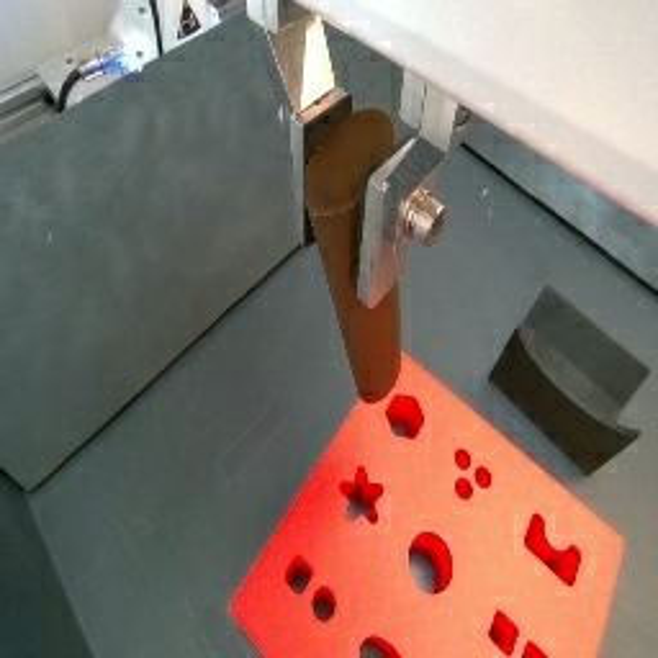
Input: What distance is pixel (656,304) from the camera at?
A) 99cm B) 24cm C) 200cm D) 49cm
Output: D
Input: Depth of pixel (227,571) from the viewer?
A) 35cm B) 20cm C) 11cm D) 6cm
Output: A
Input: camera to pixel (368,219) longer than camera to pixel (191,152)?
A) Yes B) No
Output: B
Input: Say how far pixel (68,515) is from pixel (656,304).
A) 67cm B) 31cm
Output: A
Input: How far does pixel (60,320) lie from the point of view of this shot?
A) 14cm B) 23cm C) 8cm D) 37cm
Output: D
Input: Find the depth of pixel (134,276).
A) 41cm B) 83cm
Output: A
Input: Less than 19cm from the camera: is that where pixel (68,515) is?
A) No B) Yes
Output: A
